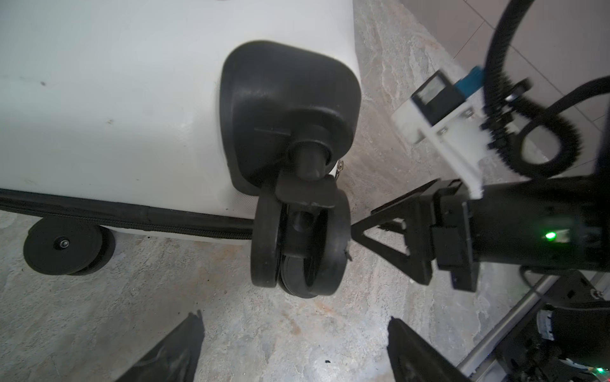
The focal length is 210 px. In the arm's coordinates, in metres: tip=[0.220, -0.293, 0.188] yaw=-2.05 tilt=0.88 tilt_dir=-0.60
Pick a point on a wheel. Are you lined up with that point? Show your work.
Wheel: at (66, 245)
Going straight down, the gripper lands at: (271, 311)
Offset right in the picture ≈ -0.206 m
Offset up in the picture ≈ 0.060 m
Picture right, in the arm's axes = (cos(yaw), sin(yaw)) = (cos(-2.05), sin(-2.05)) = (-0.461, -0.887)
Picture up, in the arm's axes = (-sin(yaw), cos(yaw)) = (0.887, -0.461)
Move = offset right · picture right + offset up · picture up = -0.206 · (-0.461, -0.887) + 0.060 · (0.887, -0.461) = (0.148, 0.155) m
Target = tip + move = (0.220, -0.293) + (0.148, 0.155) = (0.368, -0.138) m
Length of the move = √(0.148² + 0.155²) = 0.214 m
Lined up (within 0.02 m)? 0.214 ≥ 0.02, so no
